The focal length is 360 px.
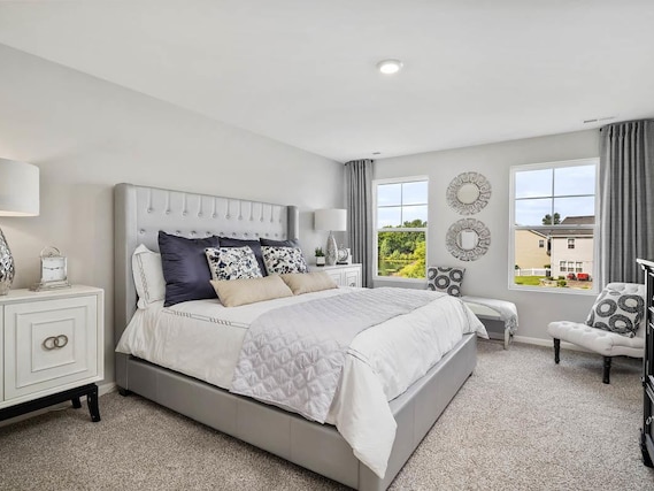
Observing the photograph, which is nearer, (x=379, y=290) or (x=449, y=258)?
(x=379, y=290)

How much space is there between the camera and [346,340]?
1745 mm

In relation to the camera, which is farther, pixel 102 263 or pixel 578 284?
pixel 578 284

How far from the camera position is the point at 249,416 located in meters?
1.98

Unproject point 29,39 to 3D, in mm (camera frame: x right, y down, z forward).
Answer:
(-1856, -1282, 2239)

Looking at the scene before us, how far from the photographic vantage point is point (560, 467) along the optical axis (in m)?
1.93

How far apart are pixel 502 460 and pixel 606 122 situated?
11.6 feet

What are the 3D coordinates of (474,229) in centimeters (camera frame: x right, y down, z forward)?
(190, -21, 467)

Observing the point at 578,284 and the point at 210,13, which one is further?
the point at 578,284

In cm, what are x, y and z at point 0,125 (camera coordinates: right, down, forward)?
(-210, -77, 231)

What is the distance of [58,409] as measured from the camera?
2512 mm

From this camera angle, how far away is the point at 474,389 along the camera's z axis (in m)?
2.93

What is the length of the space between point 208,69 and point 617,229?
4196mm

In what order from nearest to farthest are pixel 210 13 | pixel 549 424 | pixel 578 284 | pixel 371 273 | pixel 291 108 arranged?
pixel 210 13
pixel 549 424
pixel 291 108
pixel 578 284
pixel 371 273

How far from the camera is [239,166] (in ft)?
13.0

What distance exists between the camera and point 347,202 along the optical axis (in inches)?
222

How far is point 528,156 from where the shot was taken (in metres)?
4.32

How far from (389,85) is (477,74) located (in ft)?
2.11

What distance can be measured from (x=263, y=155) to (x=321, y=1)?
252 cm

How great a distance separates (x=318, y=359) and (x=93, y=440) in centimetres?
154

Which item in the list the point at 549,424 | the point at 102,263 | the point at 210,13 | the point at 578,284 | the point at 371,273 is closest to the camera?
the point at 210,13

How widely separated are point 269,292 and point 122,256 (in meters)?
1.18

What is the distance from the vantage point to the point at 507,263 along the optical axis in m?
4.47
